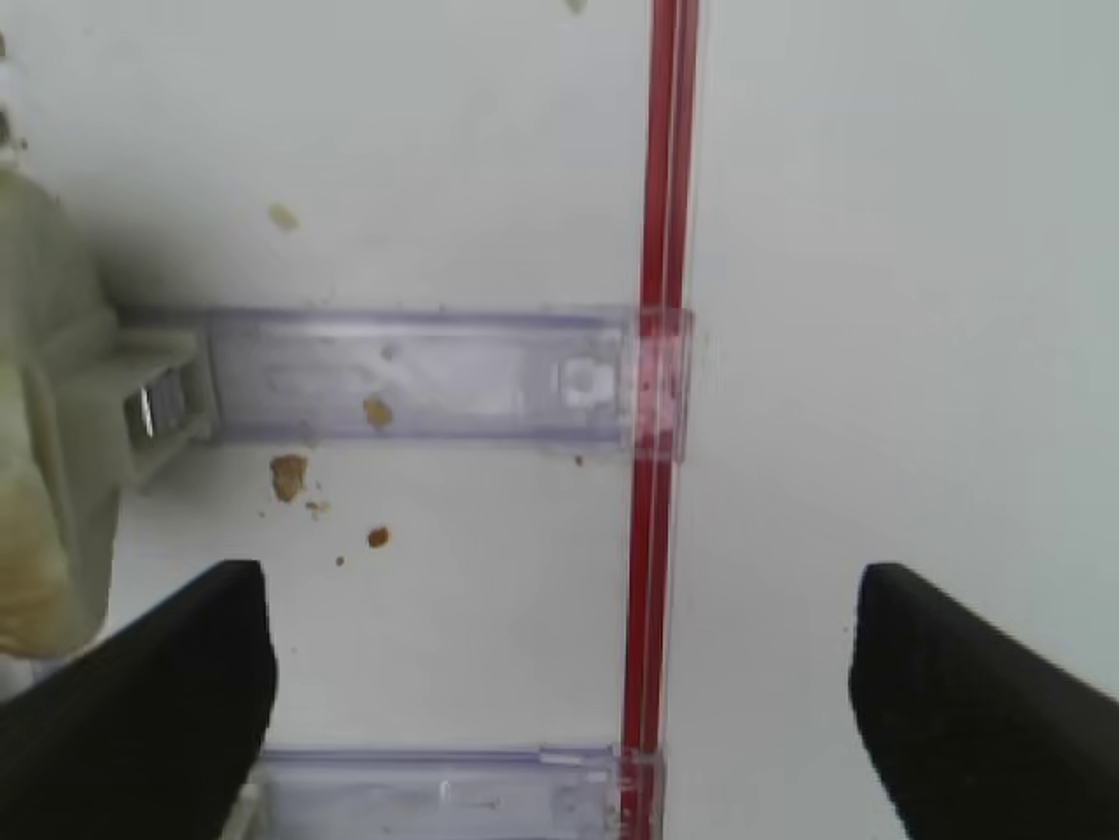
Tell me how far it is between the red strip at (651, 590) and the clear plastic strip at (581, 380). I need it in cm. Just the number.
6.4
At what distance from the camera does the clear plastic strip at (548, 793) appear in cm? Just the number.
25.7
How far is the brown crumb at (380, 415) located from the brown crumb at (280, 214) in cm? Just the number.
5.4
